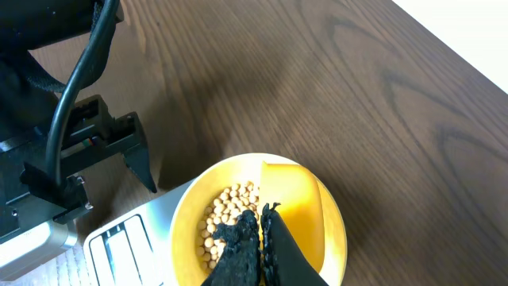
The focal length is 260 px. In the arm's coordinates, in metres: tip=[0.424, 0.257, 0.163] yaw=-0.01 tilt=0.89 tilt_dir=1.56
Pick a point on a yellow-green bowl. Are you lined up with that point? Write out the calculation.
Yellow-green bowl: at (239, 169)
Going straight down, the gripper lands at: (250, 257)
Offset right in the image ≈ -0.010 m
Offset up in the image ≈ 0.061 m
Image right, in the arm's axes = (cos(yaw), sin(yaw)) = (cos(-0.01), sin(-0.01)) = (1.000, -0.010)
Image up, in the arm's axes = (-sin(yaw), cos(yaw)) = (0.010, 1.000)
Move = offset right × image right + offset up × image up = -0.010 × (1.000, -0.010) + 0.061 × (0.010, 1.000) = (-0.009, 0.061) m
New position = tip + move = (0.424, 0.257) + (-0.009, 0.061) = (0.415, 0.318) m
Length of the move = √((-0.009)² + 0.061²) = 0.062 m
Lined up (within 0.02 m)? 0.062 ≥ 0.02, so no
